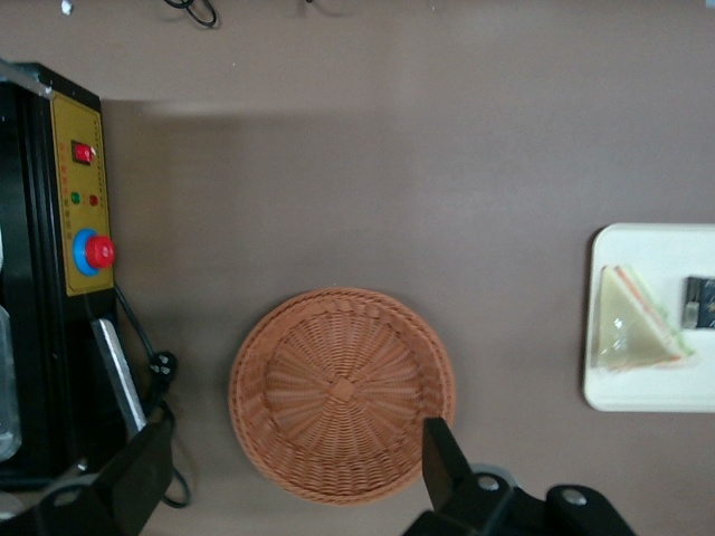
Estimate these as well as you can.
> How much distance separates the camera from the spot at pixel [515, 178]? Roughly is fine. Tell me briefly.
23 inches, roughly.
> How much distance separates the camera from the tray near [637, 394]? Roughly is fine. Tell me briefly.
24 inches, roughly.
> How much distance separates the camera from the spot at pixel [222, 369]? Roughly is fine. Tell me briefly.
24 inches, roughly.
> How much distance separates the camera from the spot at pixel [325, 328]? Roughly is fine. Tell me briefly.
23 inches, roughly.
